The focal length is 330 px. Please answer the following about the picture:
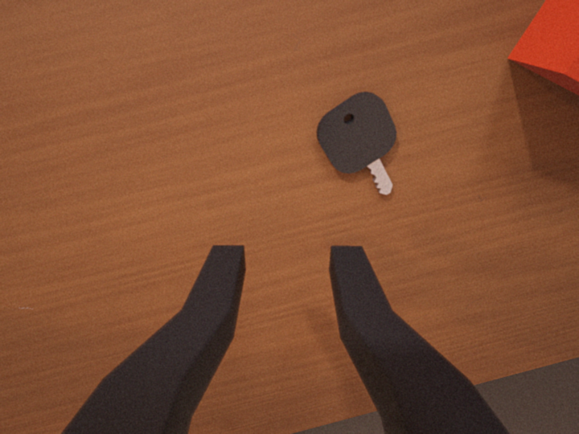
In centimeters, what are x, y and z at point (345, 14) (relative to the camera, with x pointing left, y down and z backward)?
(-1.7, -6.3, -10.3)

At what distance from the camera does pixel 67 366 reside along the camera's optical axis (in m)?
0.18

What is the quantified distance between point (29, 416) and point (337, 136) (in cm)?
24.4

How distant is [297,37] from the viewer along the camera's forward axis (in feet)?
0.34

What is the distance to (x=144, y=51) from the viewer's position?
0.329 feet

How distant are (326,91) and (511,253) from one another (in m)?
0.15

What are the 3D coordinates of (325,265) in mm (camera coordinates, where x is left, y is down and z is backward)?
(-18, 25, -166)

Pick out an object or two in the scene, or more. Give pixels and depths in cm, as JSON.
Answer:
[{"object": "key", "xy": [359, 137], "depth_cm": 12.5}]

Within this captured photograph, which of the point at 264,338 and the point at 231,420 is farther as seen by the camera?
the point at 231,420

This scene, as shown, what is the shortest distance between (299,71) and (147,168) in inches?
2.55

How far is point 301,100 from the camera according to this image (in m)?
0.12

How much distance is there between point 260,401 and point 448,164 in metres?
0.20

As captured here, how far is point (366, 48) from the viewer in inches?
4.33

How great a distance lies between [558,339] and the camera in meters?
0.26

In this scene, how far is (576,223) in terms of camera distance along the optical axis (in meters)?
0.18

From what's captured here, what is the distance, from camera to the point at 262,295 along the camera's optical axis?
0.17m

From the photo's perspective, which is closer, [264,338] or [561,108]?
[561,108]

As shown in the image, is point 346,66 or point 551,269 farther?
point 551,269
